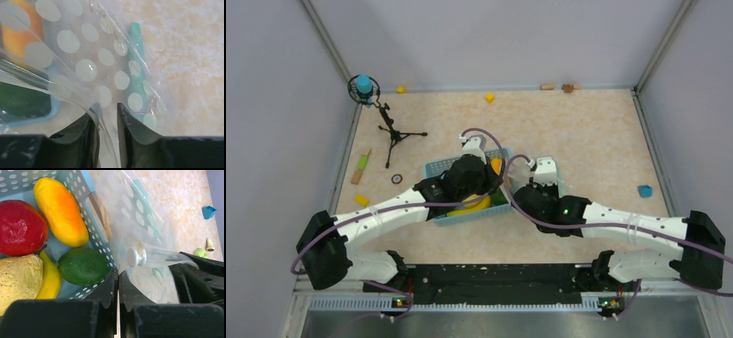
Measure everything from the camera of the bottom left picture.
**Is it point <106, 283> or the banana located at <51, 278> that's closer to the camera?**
Point <106, 283> is nearer.

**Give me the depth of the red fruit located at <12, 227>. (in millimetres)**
The camera is 183 mm from the red fruit located at <12, 227>.

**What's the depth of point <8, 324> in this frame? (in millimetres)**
The depth is 32 mm.

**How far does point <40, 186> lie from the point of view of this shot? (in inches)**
Its depth is about 8.8 in.

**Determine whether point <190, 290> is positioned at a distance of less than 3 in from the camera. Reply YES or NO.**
NO

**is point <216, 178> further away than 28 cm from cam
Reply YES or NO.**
YES

